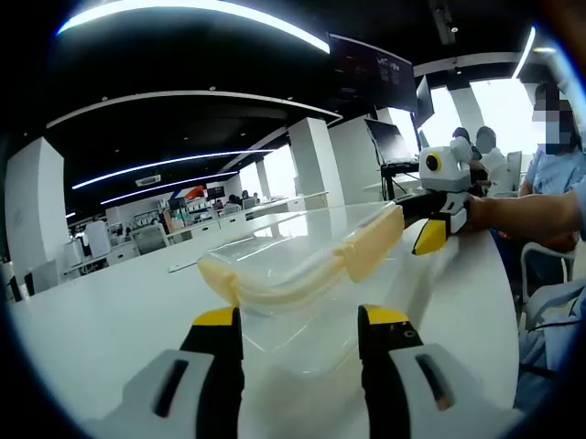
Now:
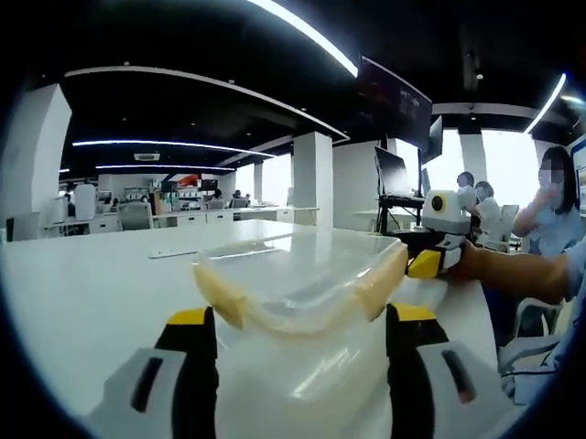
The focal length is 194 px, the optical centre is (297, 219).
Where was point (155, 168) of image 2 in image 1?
[159, 189]
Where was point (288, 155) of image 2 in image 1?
[287, 146]
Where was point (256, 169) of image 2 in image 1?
[259, 167]
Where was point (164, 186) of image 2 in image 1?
[172, 204]
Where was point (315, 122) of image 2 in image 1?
[304, 108]
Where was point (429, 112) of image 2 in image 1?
[412, 75]
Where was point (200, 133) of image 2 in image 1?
[194, 145]
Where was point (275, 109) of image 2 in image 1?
[262, 104]
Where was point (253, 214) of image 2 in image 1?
[264, 211]
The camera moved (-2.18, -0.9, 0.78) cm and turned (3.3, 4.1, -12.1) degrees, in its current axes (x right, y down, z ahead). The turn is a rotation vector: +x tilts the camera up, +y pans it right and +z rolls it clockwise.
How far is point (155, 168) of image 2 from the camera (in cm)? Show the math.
Same point in image 1: (159, 189)
Lens distortion: too large to triangulate
Estimated depth ≈ 517.3 cm
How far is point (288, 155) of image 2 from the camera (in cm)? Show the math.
Same point in image 1: (287, 146)
Lens distortion: small
Corrected for the turn = (287, 146) rotated by (-3.3, -4.1, 12.1) degrees = (288, 156)
Parallax in y = 156 - 155 = 1 px, too small to triangulate
Estimated depth ≈ 536.2 cm
